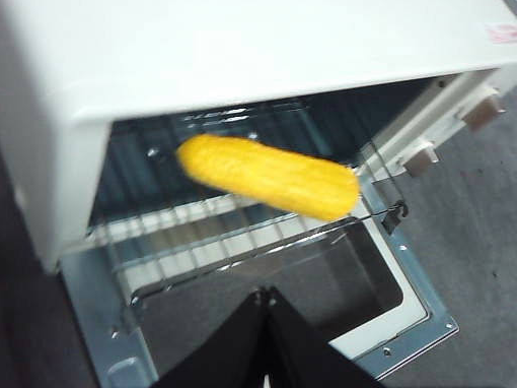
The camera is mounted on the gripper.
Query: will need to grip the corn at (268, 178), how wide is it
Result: The estimated width of the corn at (268, 178) is 3.6 cm.
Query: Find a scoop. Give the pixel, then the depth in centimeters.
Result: I don't see the scoop anywhere in the frame.
